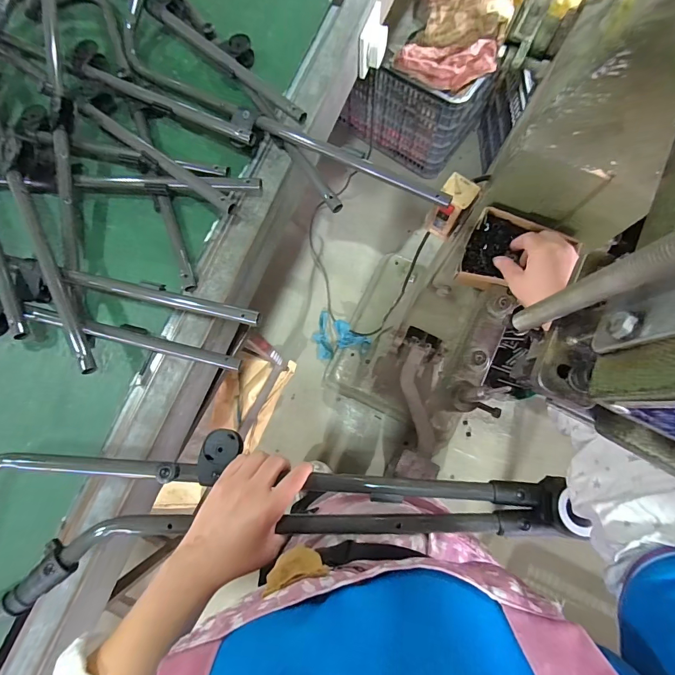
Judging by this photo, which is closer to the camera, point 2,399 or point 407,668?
point 407,668

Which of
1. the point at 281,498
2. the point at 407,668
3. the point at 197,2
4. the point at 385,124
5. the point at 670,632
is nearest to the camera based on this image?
the point at 407,668

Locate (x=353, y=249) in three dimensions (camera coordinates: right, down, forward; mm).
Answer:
(63, -347, 1483)

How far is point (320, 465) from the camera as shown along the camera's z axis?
129.4 cm

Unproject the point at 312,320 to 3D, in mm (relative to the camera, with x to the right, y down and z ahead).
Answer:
(-95, -64, 1417)

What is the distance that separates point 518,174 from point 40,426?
0.709 meters

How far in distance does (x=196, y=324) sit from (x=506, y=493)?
0.449 m

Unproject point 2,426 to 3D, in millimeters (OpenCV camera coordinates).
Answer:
(-480, 128, 538)

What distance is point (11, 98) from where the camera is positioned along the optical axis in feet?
2.163

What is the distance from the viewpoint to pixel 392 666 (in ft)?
0.607

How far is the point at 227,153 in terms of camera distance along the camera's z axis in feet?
1.981

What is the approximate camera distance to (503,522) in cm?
39.9

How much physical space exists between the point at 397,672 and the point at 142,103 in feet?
2.583

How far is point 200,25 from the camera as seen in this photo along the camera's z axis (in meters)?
0.643

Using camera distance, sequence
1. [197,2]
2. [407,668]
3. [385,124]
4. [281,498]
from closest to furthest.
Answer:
[407,668] < [281,498] < [197,2] < [385,124]

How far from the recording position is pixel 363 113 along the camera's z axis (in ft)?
4.838

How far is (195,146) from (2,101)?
35.9 centimetres

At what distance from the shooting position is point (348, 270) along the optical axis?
146.8cm

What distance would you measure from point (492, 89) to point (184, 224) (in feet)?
4.753

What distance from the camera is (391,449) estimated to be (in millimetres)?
1328

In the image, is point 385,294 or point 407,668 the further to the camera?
point 385,294

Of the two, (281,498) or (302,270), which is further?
(302,270)

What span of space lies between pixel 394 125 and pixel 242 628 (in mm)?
1589
